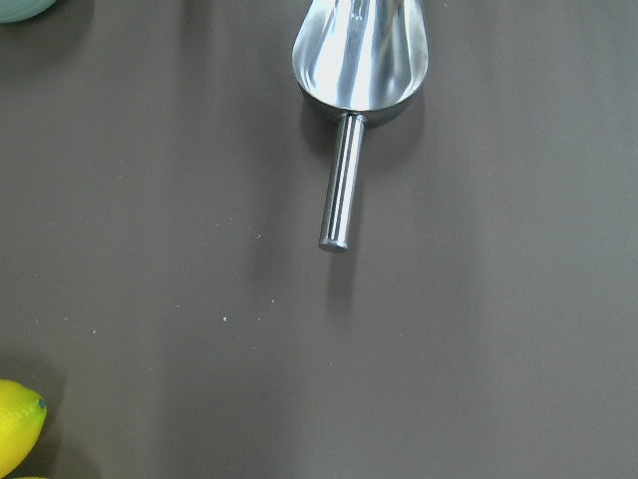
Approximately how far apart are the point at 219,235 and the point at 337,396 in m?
0.146

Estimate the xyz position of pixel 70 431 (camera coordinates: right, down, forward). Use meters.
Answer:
(-0.179, 0.138, 0.328)

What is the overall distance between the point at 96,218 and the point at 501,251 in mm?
307

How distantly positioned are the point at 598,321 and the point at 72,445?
1.256 ft

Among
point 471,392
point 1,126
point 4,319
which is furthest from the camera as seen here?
point 1,126

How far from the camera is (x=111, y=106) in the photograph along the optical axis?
1.218 feet

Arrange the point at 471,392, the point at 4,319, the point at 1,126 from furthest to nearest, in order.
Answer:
the point at 1,126 > the point at 4,319 > the point at 471,392

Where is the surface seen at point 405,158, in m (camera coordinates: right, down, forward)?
(0.065, -0.061, 0.351)

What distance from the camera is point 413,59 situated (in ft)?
1.084

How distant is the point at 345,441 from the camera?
31.9 cm

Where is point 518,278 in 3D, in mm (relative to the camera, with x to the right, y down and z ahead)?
(143, 29, 332)

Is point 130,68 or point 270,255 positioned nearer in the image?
point 270,255

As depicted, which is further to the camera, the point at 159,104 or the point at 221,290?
the point at 159,104

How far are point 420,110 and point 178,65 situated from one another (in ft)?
0.648

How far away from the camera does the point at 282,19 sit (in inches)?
14.86

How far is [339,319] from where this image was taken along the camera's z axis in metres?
0.333

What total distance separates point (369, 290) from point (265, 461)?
13.8 centimetres

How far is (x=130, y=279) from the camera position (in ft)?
1.134

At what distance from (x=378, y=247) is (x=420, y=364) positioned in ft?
0.288

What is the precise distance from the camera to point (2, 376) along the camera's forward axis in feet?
1.107

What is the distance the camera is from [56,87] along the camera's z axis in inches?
14.81

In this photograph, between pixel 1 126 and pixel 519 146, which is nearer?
pixel 519 146

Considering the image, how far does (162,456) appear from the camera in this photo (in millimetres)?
323
